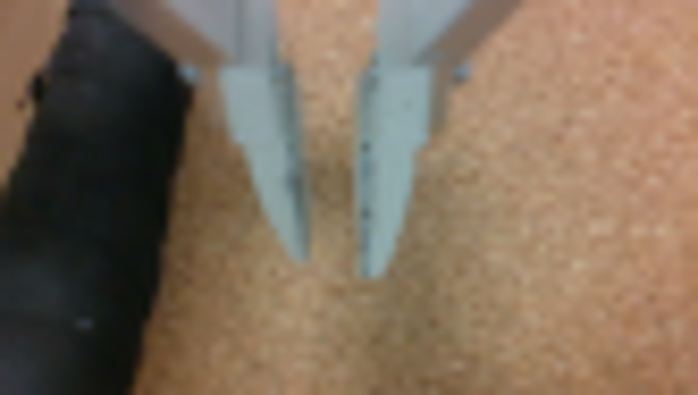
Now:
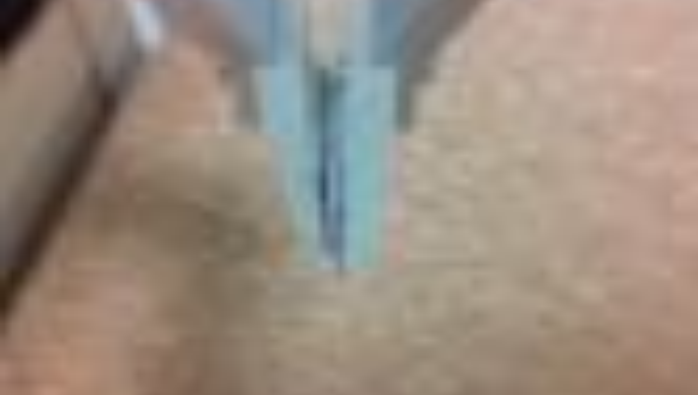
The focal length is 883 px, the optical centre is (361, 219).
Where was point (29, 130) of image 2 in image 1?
out of view
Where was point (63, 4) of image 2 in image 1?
out of view
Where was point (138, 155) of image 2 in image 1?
out of view
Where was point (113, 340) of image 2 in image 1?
out of view
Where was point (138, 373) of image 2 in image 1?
out of view
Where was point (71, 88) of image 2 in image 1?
out of view
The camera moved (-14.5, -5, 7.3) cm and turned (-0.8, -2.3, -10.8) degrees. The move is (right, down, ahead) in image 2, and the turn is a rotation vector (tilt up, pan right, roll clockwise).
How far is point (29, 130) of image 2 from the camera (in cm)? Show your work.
Match in image 1: out of view, so can't triangulate
Depth by eye ≈ 31.8 cm
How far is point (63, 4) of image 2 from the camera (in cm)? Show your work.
Match in image 1: out of view, so can't triangulate
Depth by eye ≈ 33.4 cm
